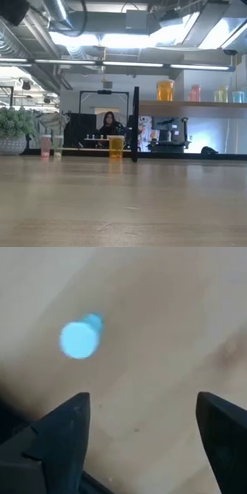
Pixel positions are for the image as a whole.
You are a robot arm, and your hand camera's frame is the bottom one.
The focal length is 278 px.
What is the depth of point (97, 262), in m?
0.241
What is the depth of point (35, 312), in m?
0.259
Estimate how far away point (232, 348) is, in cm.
26.0
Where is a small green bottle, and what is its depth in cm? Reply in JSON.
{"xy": [80, 339], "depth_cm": 20.5}
